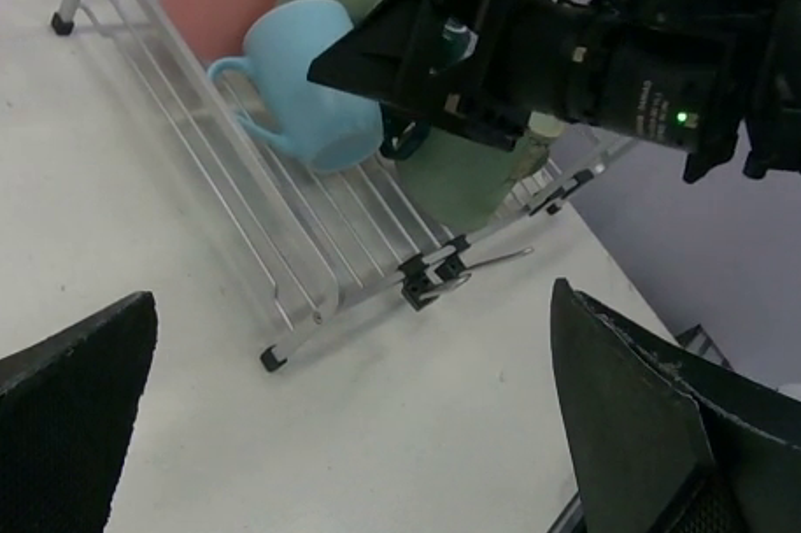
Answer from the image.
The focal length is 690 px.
To line the sage green cup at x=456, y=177 up vertically with the mug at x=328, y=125 in the picture, must the sage green cup slide to the right? -> No
In the picture, if the sage green cup slid a little to the right, would the sideways gap between the sage green cup and the mug widen? -> Yes
